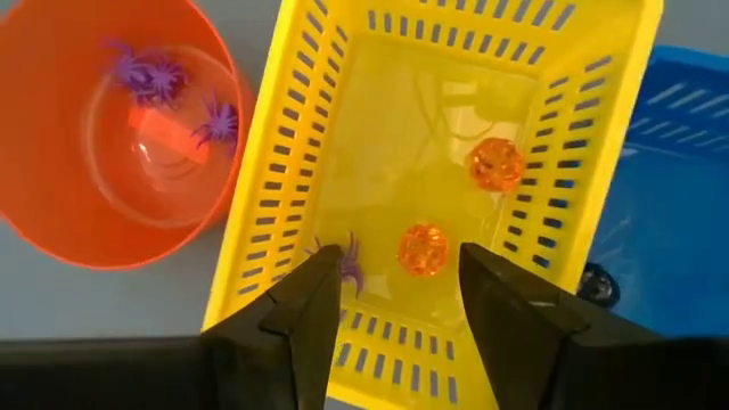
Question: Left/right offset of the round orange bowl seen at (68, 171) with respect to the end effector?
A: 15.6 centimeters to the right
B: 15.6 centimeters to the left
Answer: B

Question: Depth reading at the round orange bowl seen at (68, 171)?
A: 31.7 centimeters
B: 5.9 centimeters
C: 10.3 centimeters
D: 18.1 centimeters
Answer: D

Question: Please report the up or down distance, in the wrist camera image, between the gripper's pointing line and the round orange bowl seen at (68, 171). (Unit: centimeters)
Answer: 0.8 centimeters up

